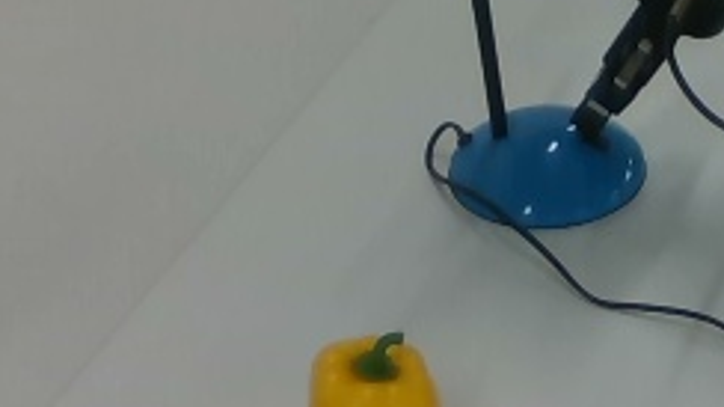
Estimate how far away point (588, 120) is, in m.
1.242
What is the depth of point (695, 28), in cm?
114.7
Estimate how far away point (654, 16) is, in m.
1.146
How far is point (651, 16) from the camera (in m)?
1.147
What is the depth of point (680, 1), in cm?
113.3
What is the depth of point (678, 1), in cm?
113.3
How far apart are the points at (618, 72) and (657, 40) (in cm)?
3.2
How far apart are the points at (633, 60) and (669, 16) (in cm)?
3.9
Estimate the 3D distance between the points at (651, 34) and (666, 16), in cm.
1.8
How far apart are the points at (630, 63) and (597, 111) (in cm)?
8.0
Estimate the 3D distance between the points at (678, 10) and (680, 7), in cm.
0.3
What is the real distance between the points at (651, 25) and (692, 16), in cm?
2.8
